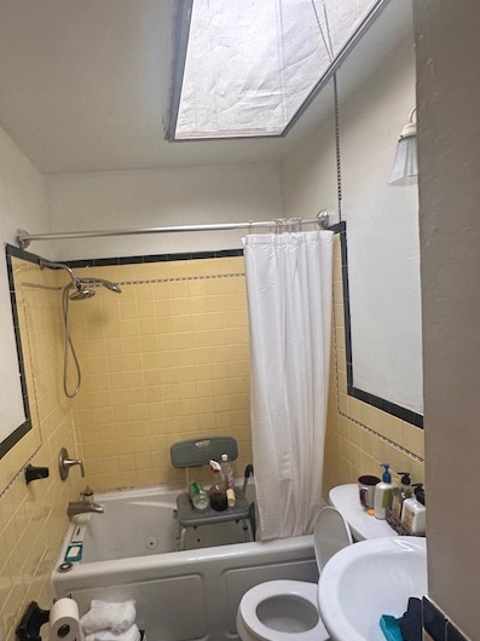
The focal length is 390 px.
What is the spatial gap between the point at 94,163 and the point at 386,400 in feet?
6.47

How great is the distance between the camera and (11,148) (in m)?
1.76

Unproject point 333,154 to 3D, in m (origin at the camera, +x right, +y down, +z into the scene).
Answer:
(0.41, -0.77, 1.94)

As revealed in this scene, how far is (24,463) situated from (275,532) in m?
1.24

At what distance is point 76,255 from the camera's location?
93.0 inches

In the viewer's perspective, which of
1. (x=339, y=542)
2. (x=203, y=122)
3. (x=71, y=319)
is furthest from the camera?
(x=71, y=319)

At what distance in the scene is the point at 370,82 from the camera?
1.61 m

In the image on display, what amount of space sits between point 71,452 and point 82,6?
85.4 inches

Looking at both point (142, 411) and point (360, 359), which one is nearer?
point (360, 359)

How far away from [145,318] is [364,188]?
1.43 m

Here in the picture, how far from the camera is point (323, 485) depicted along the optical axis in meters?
2.26

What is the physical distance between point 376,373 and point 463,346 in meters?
1.23

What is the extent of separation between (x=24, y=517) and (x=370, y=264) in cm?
175

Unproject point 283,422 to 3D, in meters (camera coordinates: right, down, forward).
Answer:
(0.20, 0.53, 1.98)

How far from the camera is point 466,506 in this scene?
0.58m

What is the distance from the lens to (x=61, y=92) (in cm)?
145

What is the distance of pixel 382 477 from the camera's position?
152cm

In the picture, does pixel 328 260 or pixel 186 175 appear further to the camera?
pixel 186 175

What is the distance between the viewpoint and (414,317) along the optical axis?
148 cm

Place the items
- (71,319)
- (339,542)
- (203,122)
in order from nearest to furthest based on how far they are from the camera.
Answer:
(339,542) → (203,122) → (71,319)

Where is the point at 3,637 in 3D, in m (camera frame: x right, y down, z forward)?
(-0.78, 1.05, 1.13)

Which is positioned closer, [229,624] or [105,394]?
[229,624]

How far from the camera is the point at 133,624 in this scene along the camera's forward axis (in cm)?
157
